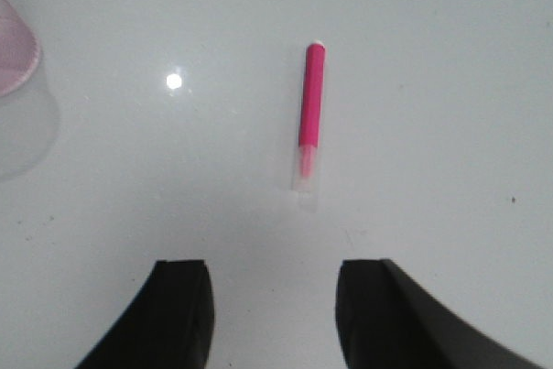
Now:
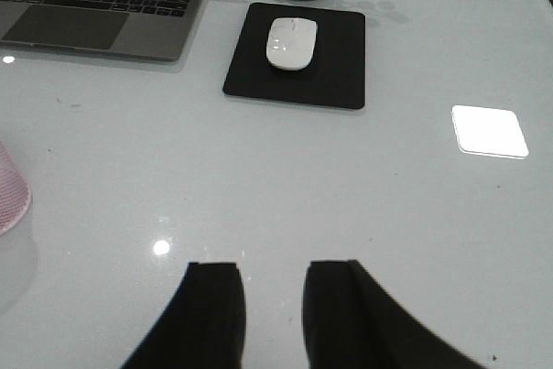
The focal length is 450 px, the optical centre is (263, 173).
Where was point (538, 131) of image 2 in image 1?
out of view
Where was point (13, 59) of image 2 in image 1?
out of view
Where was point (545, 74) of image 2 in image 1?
out of view
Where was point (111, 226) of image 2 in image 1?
[127, 79]
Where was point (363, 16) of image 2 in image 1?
out of view
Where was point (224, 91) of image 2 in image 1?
out of view
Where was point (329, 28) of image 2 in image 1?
out of view
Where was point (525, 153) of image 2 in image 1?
out of view
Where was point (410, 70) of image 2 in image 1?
out of view
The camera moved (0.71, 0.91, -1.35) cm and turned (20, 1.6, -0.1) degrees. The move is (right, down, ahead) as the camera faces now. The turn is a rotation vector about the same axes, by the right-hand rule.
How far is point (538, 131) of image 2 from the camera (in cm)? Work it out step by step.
Same point in image 1: out of view, so can't triangulate
Depth ≈ 49.3 cm
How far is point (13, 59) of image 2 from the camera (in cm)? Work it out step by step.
Same point in image 1: out of view, so can't triangulate
Depth ≈ 55.3 cm
